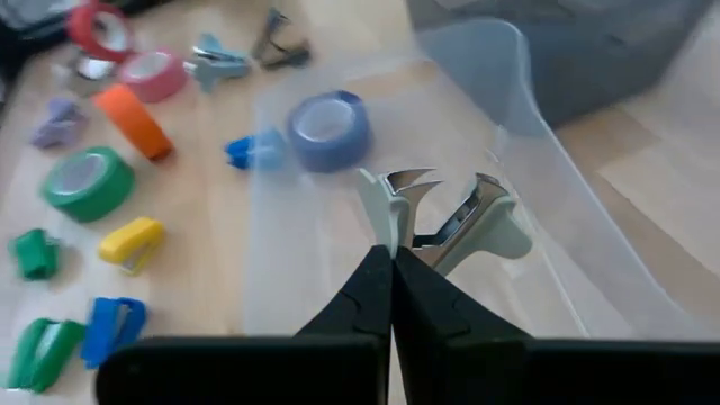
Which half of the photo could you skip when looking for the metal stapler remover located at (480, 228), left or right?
Left.

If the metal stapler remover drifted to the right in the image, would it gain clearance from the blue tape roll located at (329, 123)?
Yes.

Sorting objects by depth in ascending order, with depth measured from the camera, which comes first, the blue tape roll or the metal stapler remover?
The metal stapler remover.

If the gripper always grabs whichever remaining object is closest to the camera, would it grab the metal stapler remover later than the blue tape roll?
No.

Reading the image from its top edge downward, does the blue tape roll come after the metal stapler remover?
No.

